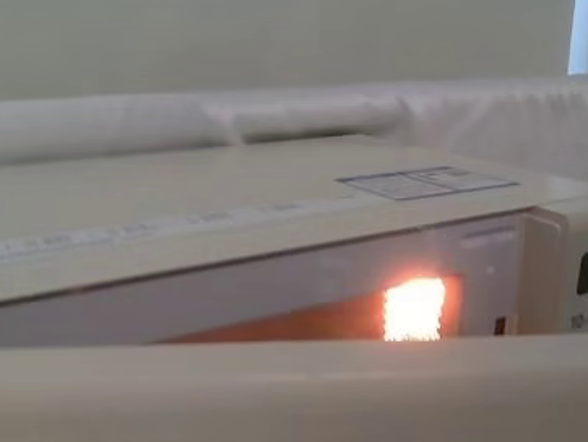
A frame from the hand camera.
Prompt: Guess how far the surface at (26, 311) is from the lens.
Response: The depth is 8.3 in.

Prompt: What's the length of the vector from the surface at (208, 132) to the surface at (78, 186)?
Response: Straight line: 6.5 in.

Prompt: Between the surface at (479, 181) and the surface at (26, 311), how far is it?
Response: I get 10.6 in.

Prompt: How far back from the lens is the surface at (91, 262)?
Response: The surface at (91, 262) sits about 9.6 in away.

